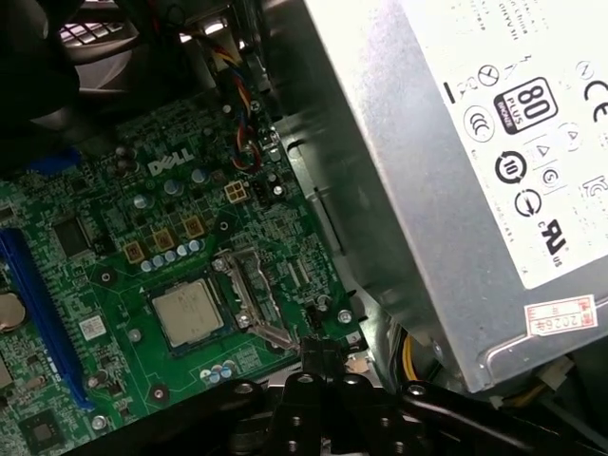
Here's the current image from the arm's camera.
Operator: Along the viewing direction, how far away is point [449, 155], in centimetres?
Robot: Point [449, 155] sits about 8 cm away.
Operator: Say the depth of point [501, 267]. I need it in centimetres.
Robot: 8 cm.
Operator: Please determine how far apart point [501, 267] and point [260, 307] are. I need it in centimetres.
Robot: 16 cm or so.
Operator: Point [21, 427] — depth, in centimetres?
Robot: 22 cm.
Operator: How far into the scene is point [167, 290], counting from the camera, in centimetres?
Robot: Point [167, 290] sits about 22 cm away.
